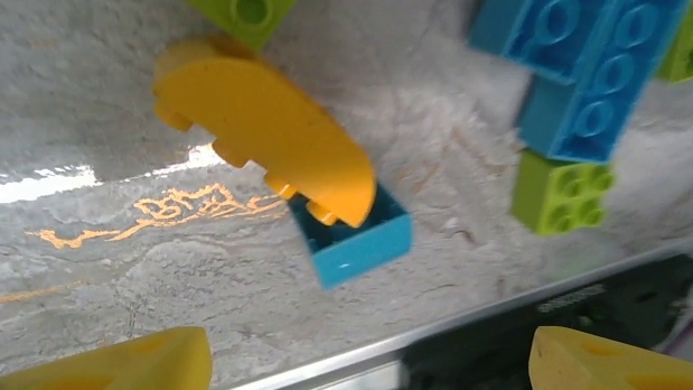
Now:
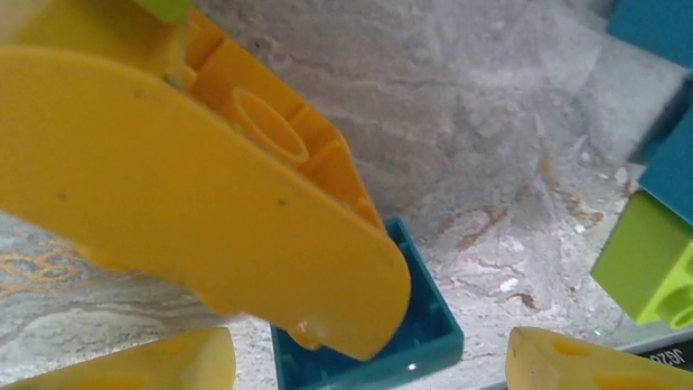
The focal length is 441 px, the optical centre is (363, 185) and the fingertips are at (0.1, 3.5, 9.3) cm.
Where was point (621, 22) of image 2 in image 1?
[476, 38]
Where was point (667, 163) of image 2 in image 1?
[529, 122]
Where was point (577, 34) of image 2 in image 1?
[455, 49]
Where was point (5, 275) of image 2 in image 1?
[141, 213]
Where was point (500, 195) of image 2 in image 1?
[432, 153]
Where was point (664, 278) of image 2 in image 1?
[544, 199]
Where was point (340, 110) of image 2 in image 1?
[329, 101]
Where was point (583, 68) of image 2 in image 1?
[465, 69]
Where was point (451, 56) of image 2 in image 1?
[385, 68]
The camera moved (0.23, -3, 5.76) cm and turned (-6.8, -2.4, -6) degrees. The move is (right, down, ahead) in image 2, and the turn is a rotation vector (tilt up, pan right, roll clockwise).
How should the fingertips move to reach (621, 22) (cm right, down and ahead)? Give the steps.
In image 1: (476, 38)
Lens distortion: small
With the camera's turn undone = (476, 38) rotated by (6.8, 2.4, 6) degrees = (520, -10)
Disparity in x = 520 - 621 = -101 px
Pixels from centre = 520 - 363 = 157 px
Depth = (focal length · move right - pixels from centre · move ahead) / disparity = (441 · 0.23 - 157 · 5.76) / (-101) = (101.43 - 904.32) / (-101) = -802.89 / (-101) = 7.9 cm
Right of the camera = (x - centre x) · depth / focal length = (621 - 363) · 7.9 / 441 = 4.6 cm
Down from the camera = (y - centre y) · depth / focal length = (22 - 185) · 7.9 / 441 = -2.9 cm
From the fingertips = (right, down, depth) - fingertips = (4.6, -2.9, 7.9) - (0.1, 3.5, 9.3) = (4.5, -6.4, -1.4) cm
Is that point where the fingertips would close? no
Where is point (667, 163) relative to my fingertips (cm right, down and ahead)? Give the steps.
In image 1: (529, 122)
Lens distortion: small
With the camera's turn undone = (529, 122) rotated by (6.8, 2.4, 6) degrees = (563, 86)
Disparity in x = 563 - 667 = -104 px
Pixels from centre = 563 - 363 = 200 px
Depth = (focal length · move right - pixels from centre · move ahead) / disparity = (441 · 0.23 - 200 · 5.76) / (-104) = (101.43 - 1152) / (-104) = -1050.57 / (-104) = 10.1 cm
Right of the camera = (x - centre x) · depth / focal length = (667 - 363) · 10.1 / 441 = 7.0 cm
Down from the camera = (y - centre y) · depth / focal length = (163 - 185) · 10.1 / 441 = -0.5 cm
From the fingertips = (right, down, depth) - fingertips = (7.0, -0.5, 10.1) - (0.1, 3.5, 9.3) = (6.9, -4.0, 0.8) cm
Is that point where the fingertips would close? no
